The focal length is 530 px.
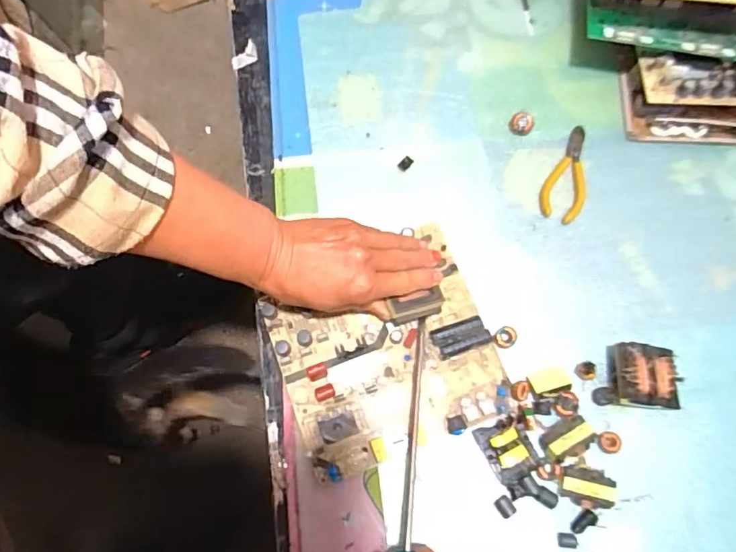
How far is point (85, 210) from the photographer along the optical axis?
0.944ft

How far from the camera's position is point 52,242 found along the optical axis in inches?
11.82

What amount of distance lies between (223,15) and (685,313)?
2.824 ft

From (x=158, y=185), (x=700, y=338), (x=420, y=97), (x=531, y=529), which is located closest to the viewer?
(x=158, y=185)

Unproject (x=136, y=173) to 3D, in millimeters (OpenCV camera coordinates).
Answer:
(-132, -59, 301)

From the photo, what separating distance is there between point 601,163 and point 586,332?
0.564ft

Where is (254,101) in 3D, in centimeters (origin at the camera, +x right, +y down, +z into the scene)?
(-11.9, -18.3, 55.3)

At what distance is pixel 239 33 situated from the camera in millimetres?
576

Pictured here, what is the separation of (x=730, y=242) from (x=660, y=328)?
4.41 inches

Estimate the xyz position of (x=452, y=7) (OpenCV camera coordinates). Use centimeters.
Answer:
(9.3, -29.5, 57.5)

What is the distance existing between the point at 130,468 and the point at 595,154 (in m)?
0.690

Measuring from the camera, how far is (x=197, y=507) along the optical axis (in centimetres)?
70.7

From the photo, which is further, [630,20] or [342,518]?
[630,20]

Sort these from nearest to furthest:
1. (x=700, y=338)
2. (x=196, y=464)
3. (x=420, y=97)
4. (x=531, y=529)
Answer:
(x=531, y=529) → (x=700, y=338) → (x=420, y=97) → (x=196, y=464)

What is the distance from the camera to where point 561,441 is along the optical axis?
0.417 metres

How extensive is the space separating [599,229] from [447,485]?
0.272 meters

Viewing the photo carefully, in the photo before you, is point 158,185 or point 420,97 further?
point 420,97

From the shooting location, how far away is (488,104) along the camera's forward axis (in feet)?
1.777

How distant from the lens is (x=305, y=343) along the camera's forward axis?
1.485 ft

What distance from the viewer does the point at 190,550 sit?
0.682 metres

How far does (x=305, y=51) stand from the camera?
0.556 metres

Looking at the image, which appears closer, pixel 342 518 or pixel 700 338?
pixel 342 518

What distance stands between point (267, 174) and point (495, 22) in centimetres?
30.1
